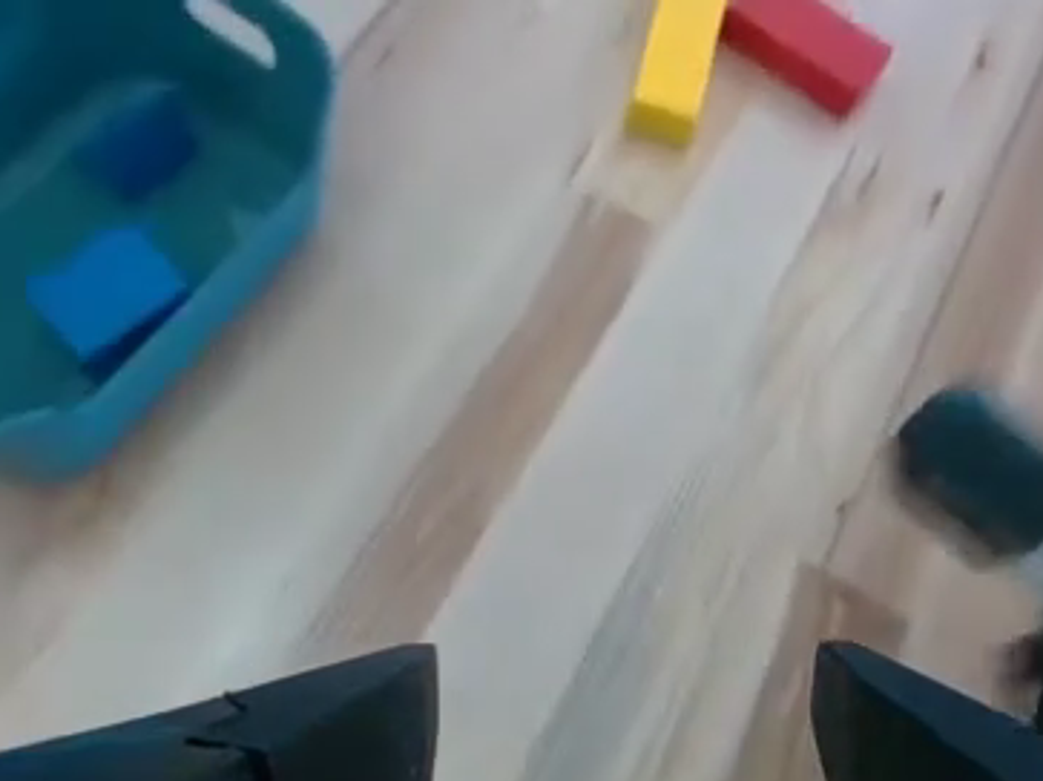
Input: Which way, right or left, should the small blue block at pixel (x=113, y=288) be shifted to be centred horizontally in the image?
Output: right
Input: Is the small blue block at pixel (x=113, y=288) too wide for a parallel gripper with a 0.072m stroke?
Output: no
